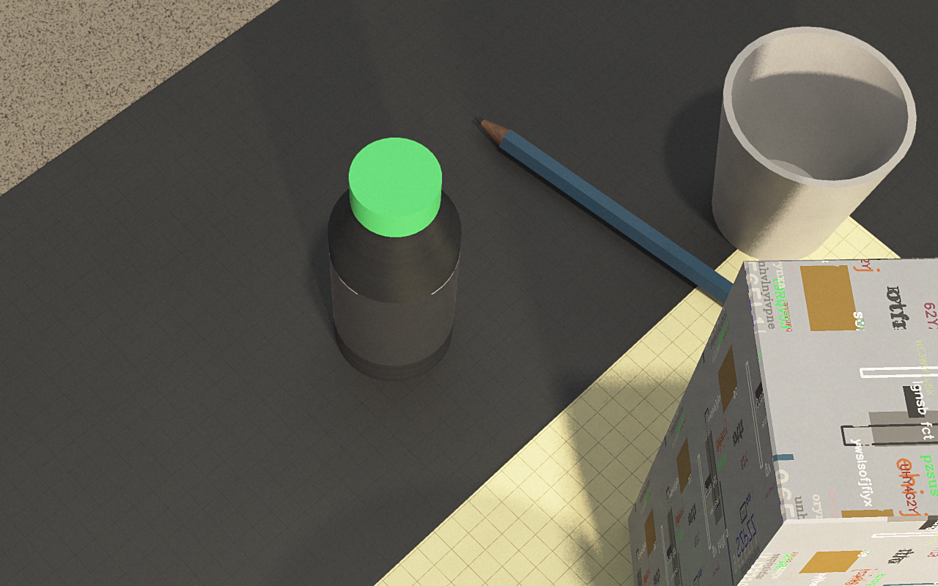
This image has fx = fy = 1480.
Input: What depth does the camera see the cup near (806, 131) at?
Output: I'd estimate 597mm.
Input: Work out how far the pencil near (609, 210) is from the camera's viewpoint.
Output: Roughly 593mm.
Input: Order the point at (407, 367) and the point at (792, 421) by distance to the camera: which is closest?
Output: The point at (792, 421) is the nearer one.
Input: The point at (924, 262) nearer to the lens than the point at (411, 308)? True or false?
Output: True.
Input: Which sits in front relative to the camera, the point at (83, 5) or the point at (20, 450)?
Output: the point at (20, 450)
